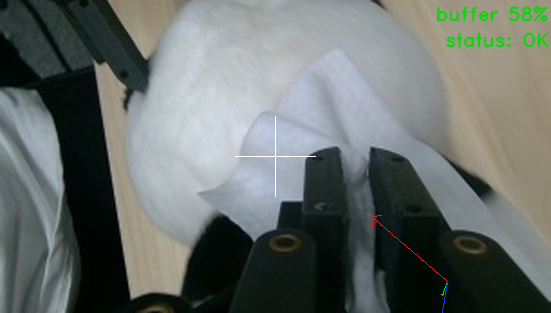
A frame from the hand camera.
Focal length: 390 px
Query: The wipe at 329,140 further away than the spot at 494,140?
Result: no
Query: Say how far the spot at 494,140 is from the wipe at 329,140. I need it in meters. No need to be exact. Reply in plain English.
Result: Measured in 3D, the distance from the spot at 494,140 to the wipe at 329,140 is 0.16 metres.
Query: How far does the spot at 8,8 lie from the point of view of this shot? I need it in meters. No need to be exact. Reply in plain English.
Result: The distance between the lens and the spot at 8,8 is 1.18 metres.
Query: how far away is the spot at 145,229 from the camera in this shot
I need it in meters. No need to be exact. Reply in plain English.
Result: The camera is separated from the spot at 145,229 by 0.24 metres.
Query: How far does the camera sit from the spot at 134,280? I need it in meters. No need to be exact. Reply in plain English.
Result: The range from the camera to the spot at 134,280 is 0.23 metres.
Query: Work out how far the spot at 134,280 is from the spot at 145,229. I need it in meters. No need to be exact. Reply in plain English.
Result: Between the spot at 134,280 and the spot at 145,229, the distance is 0.03 metres.
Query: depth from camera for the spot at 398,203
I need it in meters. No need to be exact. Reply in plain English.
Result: The camera sees the spot at 398,203 at a depth of 0.08 metres.
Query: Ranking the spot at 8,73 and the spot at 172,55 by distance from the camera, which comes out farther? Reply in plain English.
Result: For the spot at 8,73 versus the spot at 172,55, the deeper object is the spot at 8,73.
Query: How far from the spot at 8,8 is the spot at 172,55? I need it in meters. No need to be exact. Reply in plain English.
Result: The direct distance between the spot at 172,55 and the spot at 8,8 works out to 1.31 metres.
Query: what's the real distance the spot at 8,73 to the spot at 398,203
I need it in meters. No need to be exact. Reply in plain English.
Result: A straight line from the spot at 8,73 to the spot at 398,203 would be 0.58 metres long.
